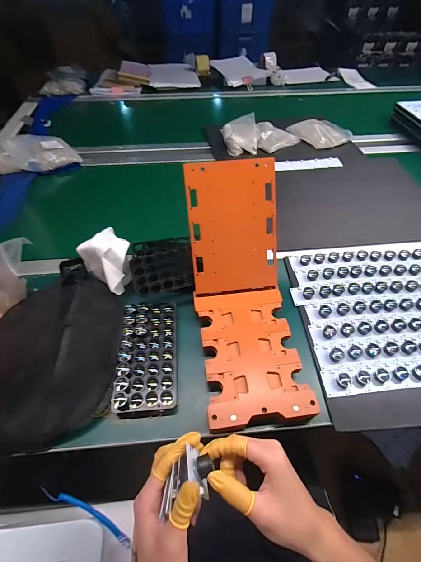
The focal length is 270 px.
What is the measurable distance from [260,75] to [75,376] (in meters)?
1.476

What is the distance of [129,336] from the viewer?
492mm

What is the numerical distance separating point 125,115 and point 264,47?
1700 millimetres

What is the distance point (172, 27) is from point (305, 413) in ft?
8.701

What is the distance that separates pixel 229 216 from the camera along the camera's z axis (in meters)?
0.502

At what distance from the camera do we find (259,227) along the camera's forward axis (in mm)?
509

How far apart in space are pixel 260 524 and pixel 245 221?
0.420 metres

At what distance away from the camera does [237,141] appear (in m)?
0.900

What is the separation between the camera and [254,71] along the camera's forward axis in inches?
51.17

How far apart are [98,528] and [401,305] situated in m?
0.681

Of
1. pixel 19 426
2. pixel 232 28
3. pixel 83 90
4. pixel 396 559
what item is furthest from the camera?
pixel 232 28

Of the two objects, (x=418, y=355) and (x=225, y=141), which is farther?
(x=225, y=141)

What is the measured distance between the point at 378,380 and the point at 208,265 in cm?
35.6

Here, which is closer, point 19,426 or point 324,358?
point 19,426

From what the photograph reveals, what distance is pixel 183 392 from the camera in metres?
0.479

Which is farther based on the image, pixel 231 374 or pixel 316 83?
pixel 316 83

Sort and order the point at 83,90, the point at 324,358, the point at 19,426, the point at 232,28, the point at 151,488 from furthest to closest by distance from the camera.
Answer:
the point at 232,28 → the point at 83,90 → the point at 324,358 → the point at 19,426 → the point at 151,488

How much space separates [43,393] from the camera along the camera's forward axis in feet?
1.408

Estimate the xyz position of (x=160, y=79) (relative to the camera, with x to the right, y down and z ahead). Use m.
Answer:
(-0.232, -0.928, 1.267)

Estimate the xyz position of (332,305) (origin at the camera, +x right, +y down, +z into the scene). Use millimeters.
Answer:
(248, 49, 558)

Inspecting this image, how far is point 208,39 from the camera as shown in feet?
6.726

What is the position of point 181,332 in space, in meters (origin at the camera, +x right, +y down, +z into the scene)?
(-0.057, 0.103, 0.549)

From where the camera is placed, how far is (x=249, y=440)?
0.997 feet
